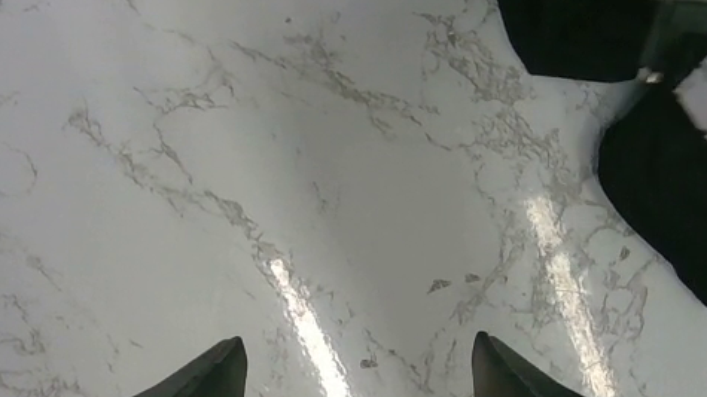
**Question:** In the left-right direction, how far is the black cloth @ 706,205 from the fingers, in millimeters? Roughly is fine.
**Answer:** 194 to the right

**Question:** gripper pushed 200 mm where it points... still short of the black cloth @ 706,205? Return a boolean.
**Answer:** false

